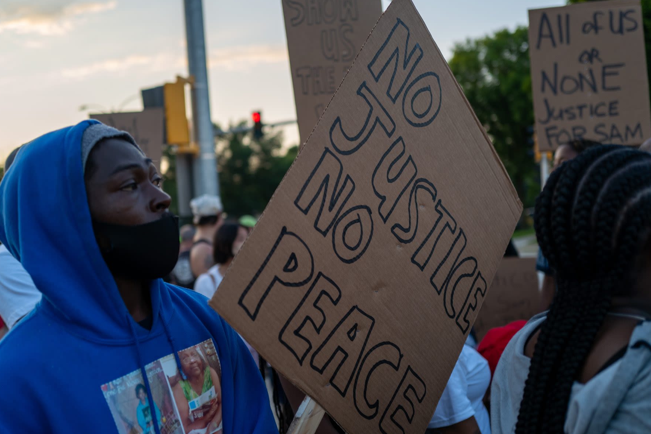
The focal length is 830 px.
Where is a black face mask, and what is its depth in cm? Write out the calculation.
Location: (140, 247)
Endpoints: (98, 247), (179, 247)
Apparent span = 179 - 98 = 81 px
Actual span ~ 14.0 cm
Distance from the camera = focal length * actual span / apparent span = 830 * 14.0 / 81 = 143.5 cm
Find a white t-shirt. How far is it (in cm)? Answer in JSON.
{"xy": [460, 412], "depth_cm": 179.8}
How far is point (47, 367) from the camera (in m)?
1.334
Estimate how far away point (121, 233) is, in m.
1.421
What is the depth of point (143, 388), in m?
1.402
